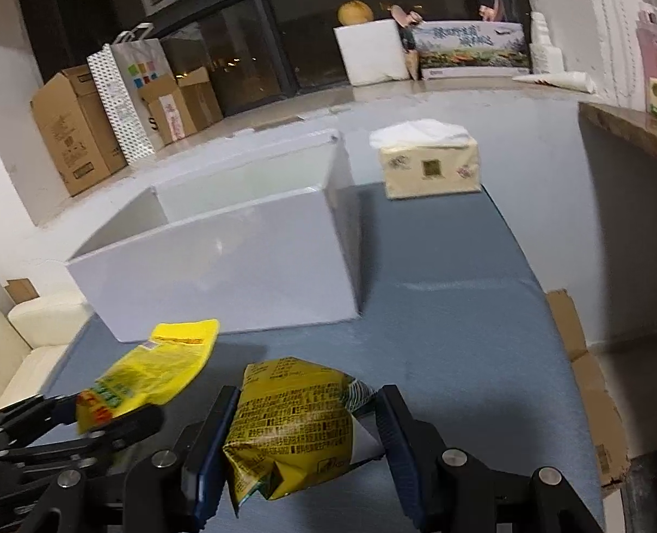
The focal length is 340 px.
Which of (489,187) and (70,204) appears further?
(70,204)

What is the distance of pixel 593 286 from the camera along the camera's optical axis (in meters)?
0.643

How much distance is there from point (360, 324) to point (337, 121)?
1.299 feet

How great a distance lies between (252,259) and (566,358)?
0.252 meters

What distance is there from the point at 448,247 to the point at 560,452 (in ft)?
0.759

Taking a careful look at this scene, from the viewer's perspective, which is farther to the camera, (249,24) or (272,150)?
(249,24)

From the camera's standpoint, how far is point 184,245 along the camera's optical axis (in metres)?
0.246

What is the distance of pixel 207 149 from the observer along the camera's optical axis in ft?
1.906

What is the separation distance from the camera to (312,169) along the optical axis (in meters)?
0.410

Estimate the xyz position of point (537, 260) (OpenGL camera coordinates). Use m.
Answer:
(0.459, 0.026, -0.634)

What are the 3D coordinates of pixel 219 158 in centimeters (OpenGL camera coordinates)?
(-20.2, 21.0, -58.9)

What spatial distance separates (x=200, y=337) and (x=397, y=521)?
17.1 cm

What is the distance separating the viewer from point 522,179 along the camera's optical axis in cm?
54.2

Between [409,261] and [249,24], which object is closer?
[409,261]

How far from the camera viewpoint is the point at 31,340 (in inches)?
35.67

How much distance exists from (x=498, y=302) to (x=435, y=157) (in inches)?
8.99

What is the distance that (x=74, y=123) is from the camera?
70.8cm

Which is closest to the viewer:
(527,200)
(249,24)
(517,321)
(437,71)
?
(517,321)

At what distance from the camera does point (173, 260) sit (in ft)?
0.840

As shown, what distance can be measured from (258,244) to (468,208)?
284mm

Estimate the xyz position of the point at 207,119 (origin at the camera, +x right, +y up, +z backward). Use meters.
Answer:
(-0.368, 0.473, -0.937)

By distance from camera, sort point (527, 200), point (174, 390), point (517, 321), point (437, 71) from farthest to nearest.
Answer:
1. point (437, 71)
2. point (527, 200)
3. point (517, 321)
4. point (174, 390)

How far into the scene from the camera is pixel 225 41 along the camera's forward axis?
0.915 metres
